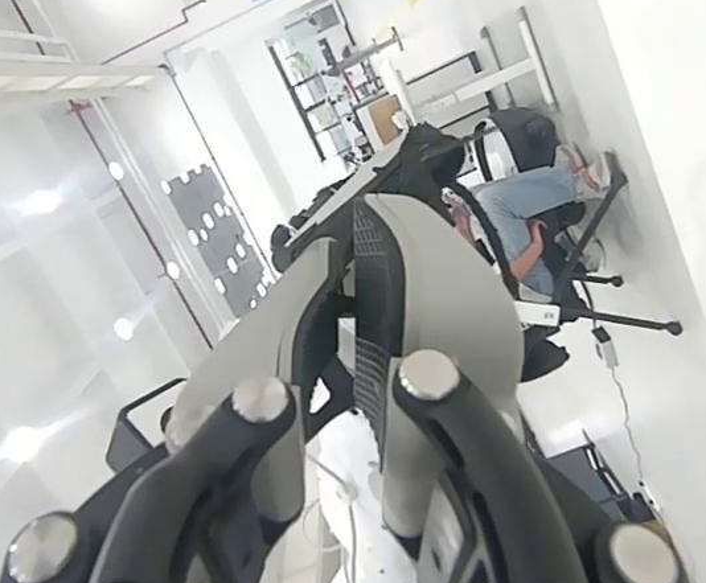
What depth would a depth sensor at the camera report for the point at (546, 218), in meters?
around 2.5 meters

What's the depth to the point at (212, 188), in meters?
around 7.3 meters

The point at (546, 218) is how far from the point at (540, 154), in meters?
around 0.5 meters

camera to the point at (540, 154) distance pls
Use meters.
around 2.8 meters

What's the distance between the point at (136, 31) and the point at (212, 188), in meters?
around 2.1 meters

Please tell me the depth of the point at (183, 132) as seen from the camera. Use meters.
around 7.2 meters

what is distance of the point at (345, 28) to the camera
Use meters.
around 6.5 meters

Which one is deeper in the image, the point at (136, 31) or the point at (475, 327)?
the point at (136, 31)

